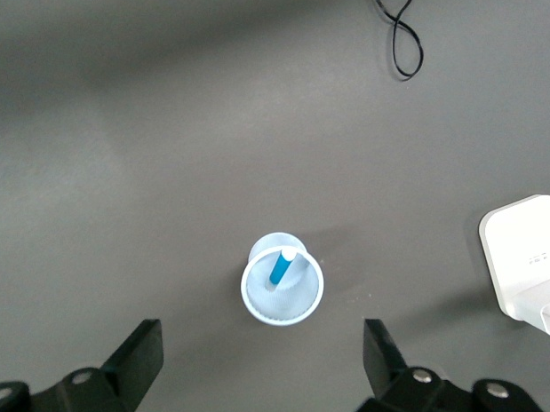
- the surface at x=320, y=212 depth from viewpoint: 46.9 centimetres
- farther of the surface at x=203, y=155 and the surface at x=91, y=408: The surface at x=203, y=155
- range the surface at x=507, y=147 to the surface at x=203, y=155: 42.3 centimetres
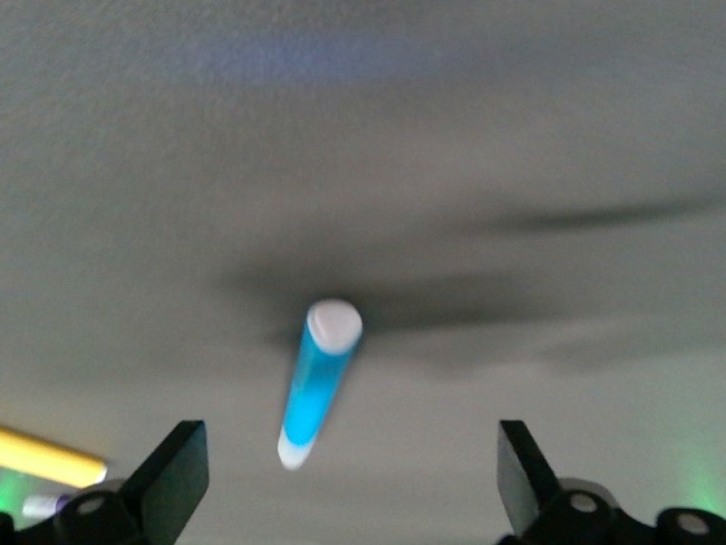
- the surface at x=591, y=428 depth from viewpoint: 20.6 centimetres
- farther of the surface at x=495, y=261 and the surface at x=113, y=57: The surface at x=495, y=261
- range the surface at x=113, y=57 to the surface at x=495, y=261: 9.0 centimetres
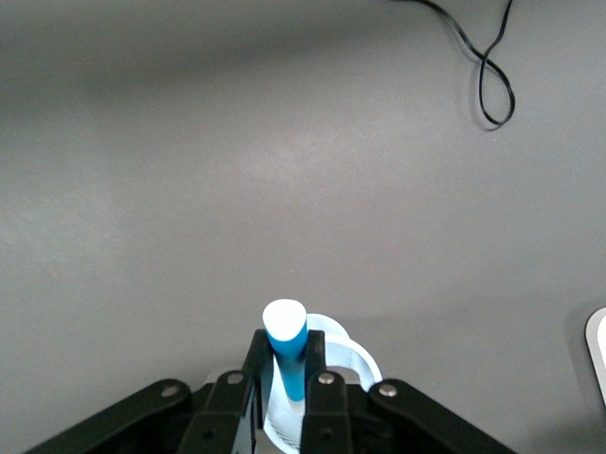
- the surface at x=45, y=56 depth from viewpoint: 34.3 centimetres
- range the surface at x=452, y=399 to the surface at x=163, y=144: 38.0 centimetres
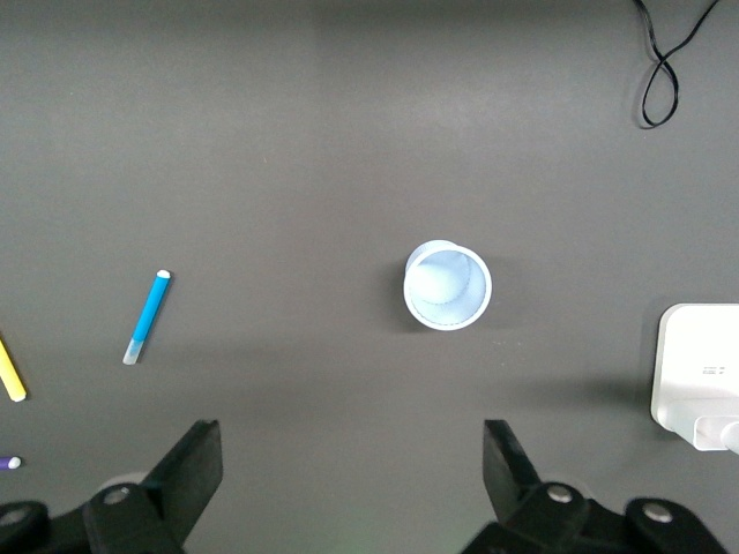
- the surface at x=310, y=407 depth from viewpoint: 59.1 centimetres
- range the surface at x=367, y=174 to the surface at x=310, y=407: 31.1 centimetres
